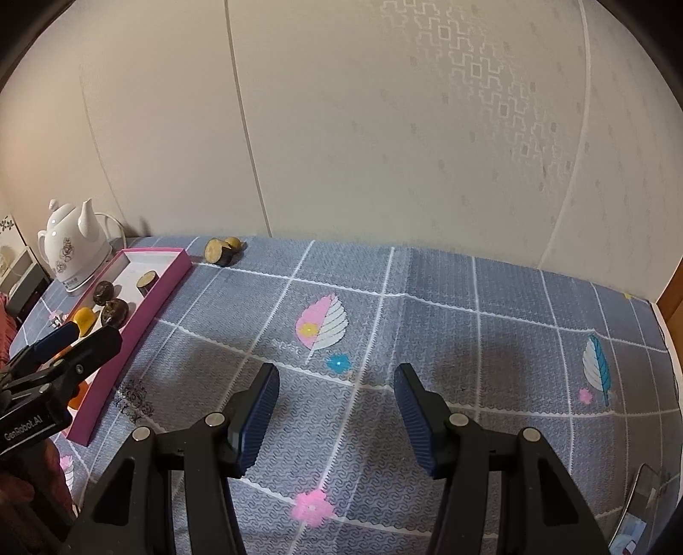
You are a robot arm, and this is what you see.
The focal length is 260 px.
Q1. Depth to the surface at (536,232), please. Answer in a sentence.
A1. That's 25.4 centimetres.

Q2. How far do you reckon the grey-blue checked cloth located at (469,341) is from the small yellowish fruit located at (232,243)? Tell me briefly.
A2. Roughly 31.3 centimetres in a straight line.

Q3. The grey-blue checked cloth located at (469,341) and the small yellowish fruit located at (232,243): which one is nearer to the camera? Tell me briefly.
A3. The grey-blue checked cloth.

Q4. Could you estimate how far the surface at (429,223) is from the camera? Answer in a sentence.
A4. The depth is 29.8 centimetres.

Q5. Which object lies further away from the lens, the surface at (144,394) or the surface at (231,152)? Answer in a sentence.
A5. That's the surface at (231,152).

